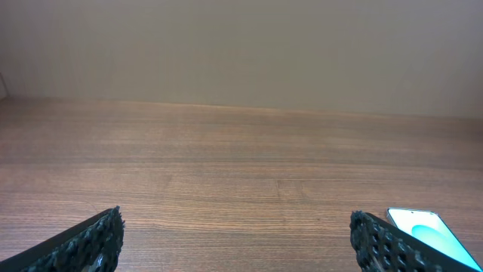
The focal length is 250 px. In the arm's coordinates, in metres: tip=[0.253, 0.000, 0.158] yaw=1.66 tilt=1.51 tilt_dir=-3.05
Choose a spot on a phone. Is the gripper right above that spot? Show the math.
Phone: pixel (419, 223)
Spot straight below the gripper: below the picture
Gap right in the picture ≈ 0.244 m
Gap up in the picture ≈ 0.154 m
Picture right, in the arm's axes = (cos(yaw), sin(yaw)) = (cos(1.66), sin(1.66)) = (-0.089, 0.996)
Picture up, in the arm's axes = (-sin(yaw), cos(yaw)) = (-0.996, -0.089)
Move = gap right × picture right + gap up × picture up = 0.244 × (-0.089, 0.996) + 0.154 × (-0.996, -0.089) = (-0.175, 0.229) m
Target = tip + move = (0.253, 0.000) + (-0.175, 0.229) = (0.078, 0.229) m
Length of the move = √((-0.175)² + 0.229²) = 0.288 m
Lined up (within 0.02 m)? 0.288 ≥ 0.02, so no
